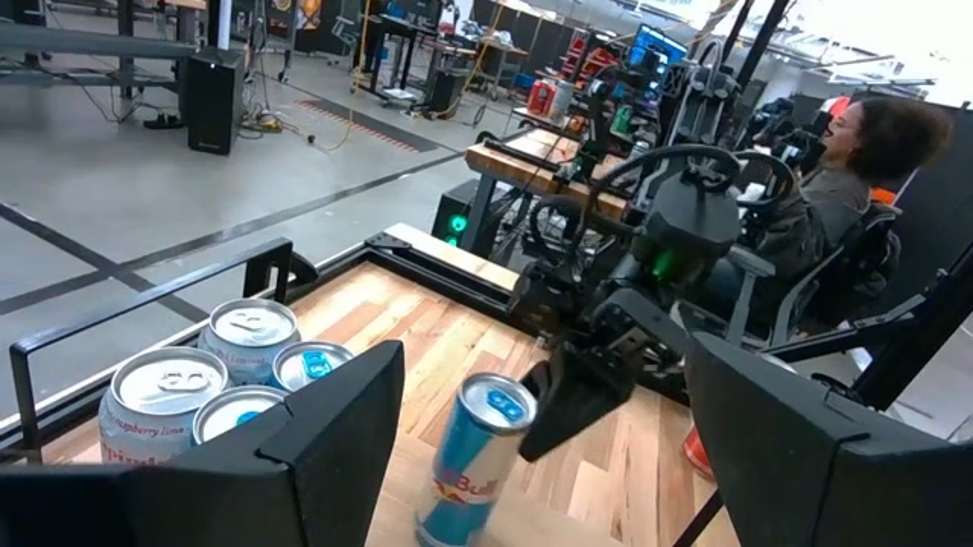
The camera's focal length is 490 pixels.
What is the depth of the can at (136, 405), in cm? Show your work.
Actual size ~ 5.0 cm
Edges: (101, 405), (202, 405)
Size in the image = 202 - 101 = 101 px
Distance from the camera = focal length * actual size / size in the image = 490 * 5.0 / 101 = 24.3 cm
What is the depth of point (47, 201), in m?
2.209
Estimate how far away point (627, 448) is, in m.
0.591
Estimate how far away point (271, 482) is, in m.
0.057
